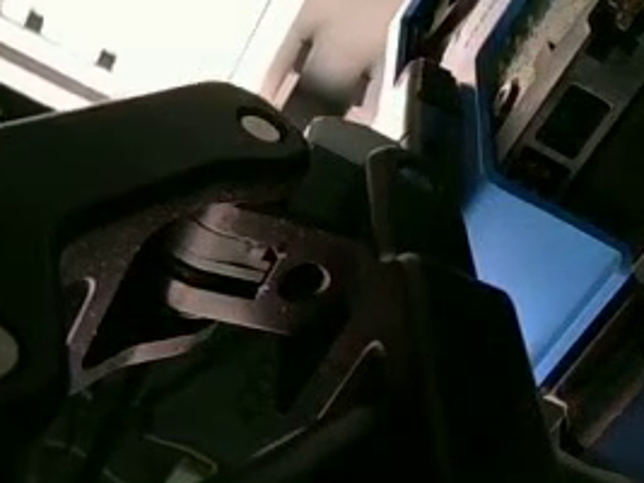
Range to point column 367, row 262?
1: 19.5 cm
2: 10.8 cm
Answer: 2
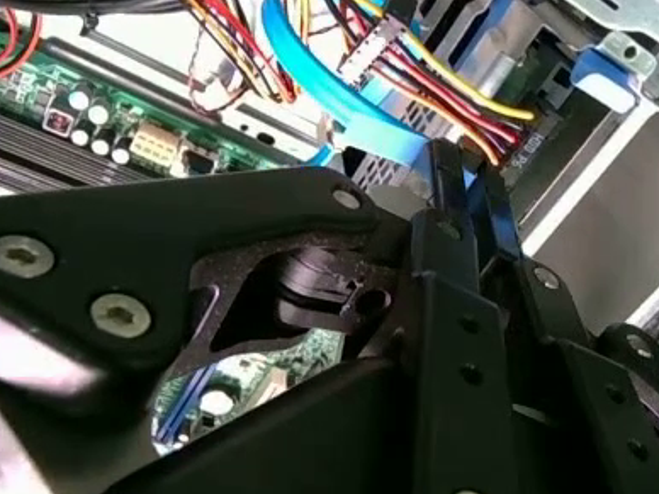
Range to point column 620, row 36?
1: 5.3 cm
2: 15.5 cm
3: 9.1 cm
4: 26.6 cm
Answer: 2
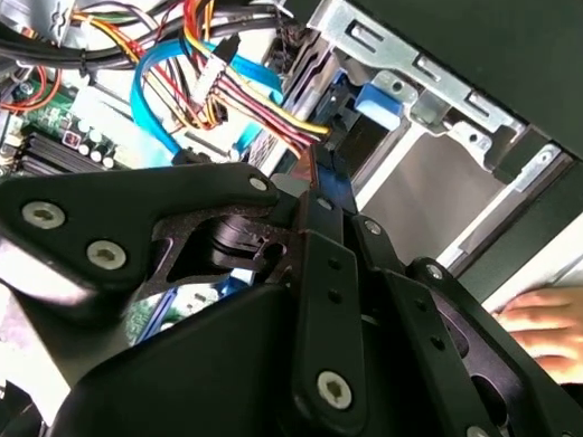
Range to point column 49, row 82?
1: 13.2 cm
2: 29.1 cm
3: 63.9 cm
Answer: 2
